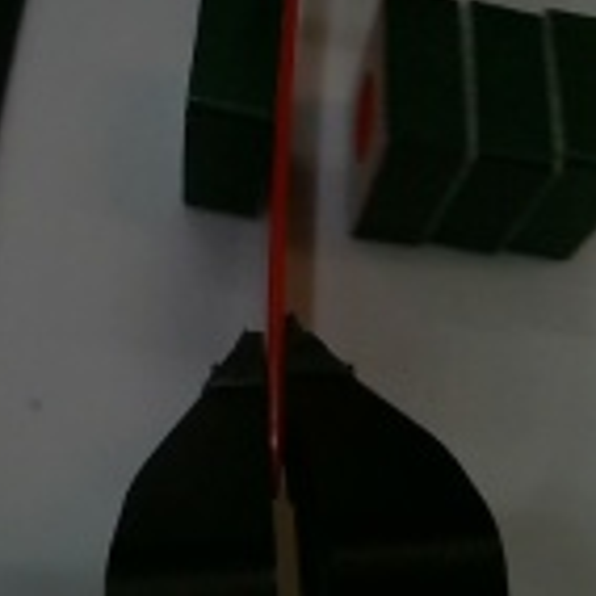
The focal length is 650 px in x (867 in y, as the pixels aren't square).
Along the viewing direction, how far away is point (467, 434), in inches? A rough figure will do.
6 in
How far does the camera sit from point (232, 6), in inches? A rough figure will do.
5 in
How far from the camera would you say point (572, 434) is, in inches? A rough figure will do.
6 in
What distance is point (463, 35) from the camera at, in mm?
141 mm
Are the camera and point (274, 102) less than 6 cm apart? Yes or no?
no
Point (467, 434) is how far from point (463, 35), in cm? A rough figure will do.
7 cm
